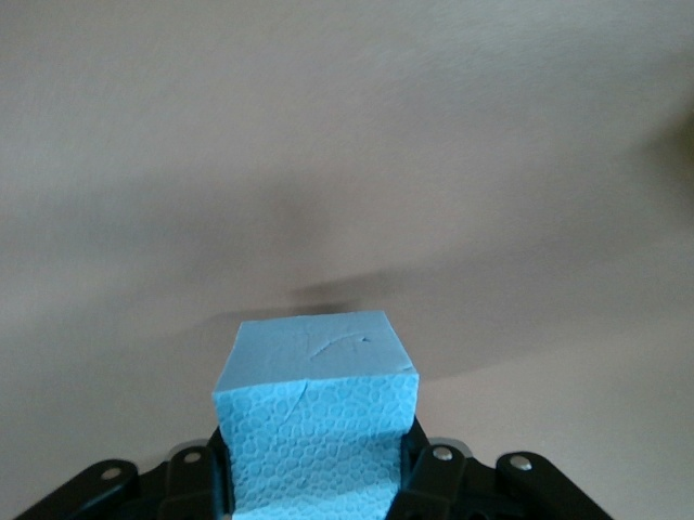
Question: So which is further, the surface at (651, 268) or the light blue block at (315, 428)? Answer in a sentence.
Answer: When the surface at (651, 268) and the light blue block at (315, 428) are compared by camera distance, the farther is the surface at (651, 268).

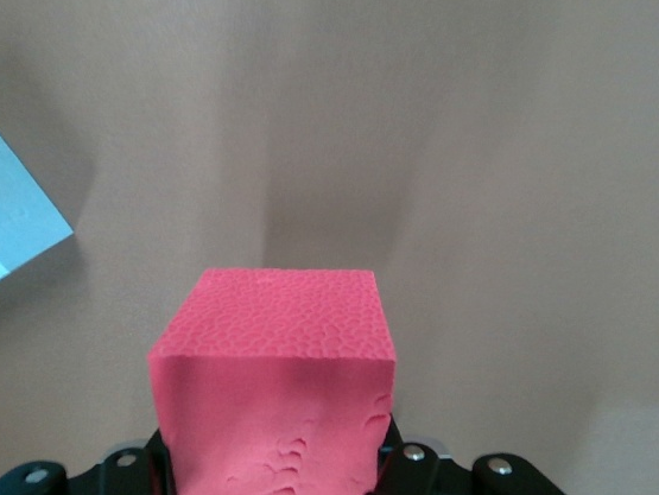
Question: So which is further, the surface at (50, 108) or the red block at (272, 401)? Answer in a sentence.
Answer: When the surface at (50, 108) and the red block at (272, 401) are compared by camera distance, the farther is the surface at (50, 108).

